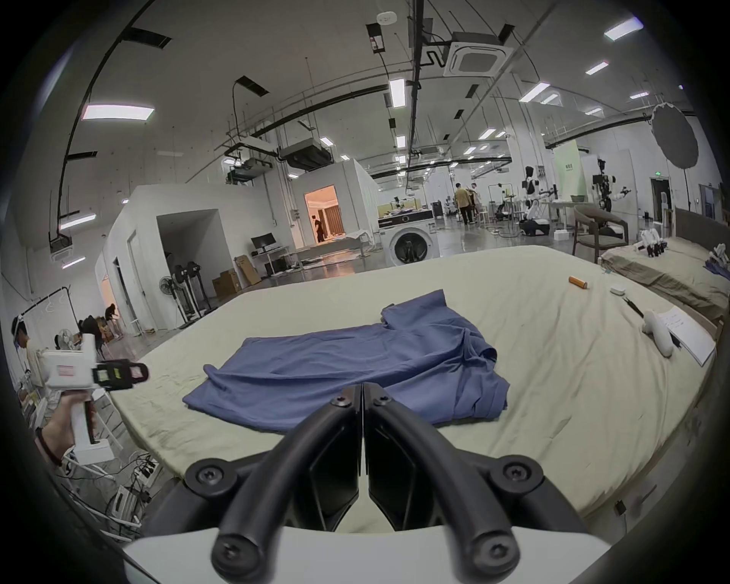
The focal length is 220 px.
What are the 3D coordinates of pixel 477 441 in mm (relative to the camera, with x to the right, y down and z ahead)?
(142, 189, 207)

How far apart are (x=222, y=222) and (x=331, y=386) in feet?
20.273

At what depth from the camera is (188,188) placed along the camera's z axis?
11.993 feet

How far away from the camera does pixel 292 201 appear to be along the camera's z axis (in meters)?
6.783

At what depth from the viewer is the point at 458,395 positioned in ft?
0.916

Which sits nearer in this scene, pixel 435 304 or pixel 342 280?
pixel 435 304

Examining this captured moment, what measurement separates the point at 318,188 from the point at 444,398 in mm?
7659

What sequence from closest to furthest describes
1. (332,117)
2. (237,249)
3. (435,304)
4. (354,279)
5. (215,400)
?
(215,400) < (435,304) < (354,279) < (237,249) < (332,117)

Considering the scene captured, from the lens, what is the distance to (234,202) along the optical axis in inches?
206.45

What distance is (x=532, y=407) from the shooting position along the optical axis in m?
0.215

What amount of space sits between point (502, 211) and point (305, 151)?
7123 mm

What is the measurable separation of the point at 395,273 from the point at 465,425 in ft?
2.769

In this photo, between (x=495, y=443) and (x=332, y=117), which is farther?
(x=332, y=117)

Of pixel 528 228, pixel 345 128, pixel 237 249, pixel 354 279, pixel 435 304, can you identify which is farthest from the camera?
pixel 345 128

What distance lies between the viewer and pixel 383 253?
7.534 feet

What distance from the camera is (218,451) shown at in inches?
9.52

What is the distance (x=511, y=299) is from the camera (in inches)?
20.06

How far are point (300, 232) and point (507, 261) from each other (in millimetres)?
7262

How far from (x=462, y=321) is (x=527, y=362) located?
182 mm

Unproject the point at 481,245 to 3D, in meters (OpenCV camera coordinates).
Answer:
(2.292, -0.921, 3.833)

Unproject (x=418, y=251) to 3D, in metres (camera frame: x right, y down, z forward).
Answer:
(0.577, -0.441, 2.266)

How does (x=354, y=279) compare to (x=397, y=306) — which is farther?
(x=354, y=279)

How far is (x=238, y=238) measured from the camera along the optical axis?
538.9 centimetres
